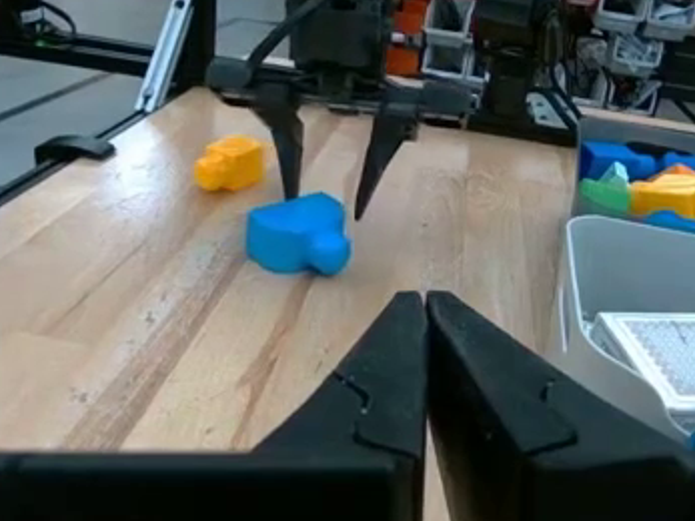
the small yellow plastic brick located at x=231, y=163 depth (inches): 20.3
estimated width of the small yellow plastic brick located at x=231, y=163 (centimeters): 5.4
